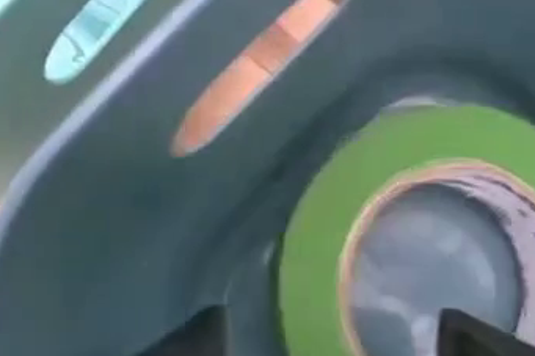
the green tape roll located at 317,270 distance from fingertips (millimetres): 55
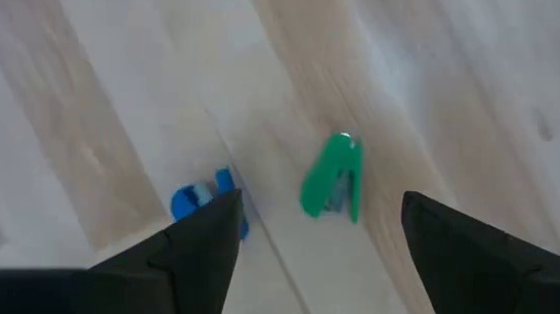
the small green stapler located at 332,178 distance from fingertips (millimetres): 37
